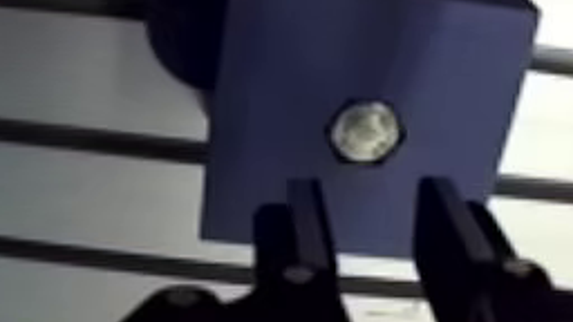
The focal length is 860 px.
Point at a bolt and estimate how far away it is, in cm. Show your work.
Pixel: (365, 130)
Edges: (330, 131), (399, 131)
Apparent size = 399 − 330 = 69 px
Physical size ≈ 1.7 cm
Distance from the camera = focal length × physical size ÷ apparent size = 860 × 1.7 ÷ 69 = 21.2 cm
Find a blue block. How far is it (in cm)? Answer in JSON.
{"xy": [283, 36], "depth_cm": 19.7}
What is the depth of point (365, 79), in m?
0.202
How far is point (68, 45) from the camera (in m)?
0.276
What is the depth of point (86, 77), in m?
0.281
